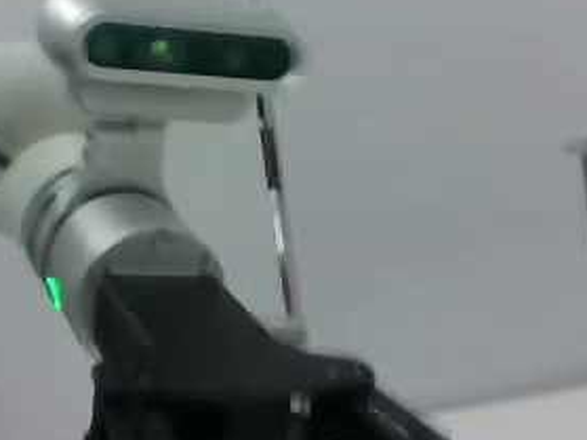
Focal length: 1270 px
Find the depth of pixel (512, 329). Use a full sentence. Answer: Looking through the camera, pixel (512, 329) is about 89.4 centimeters away.
Compared with pixel (127, 375), is pixel (314, 97) closer to the camera? Return a boolean. Answer: False
Which lies at the greater depth: pixel (148, 417) or pixel (333, 272)? Use a full sentence. Answer: Of the pair pixel (148, 417) and pixel (333, 272), the one farther out is pixel (333, 272).
camera to pixel (558, 300) distance pls
Use a full sentence. Answer: Relative to the camera, pixel (558, 300) sits at a depth of 89.6 centimeters.
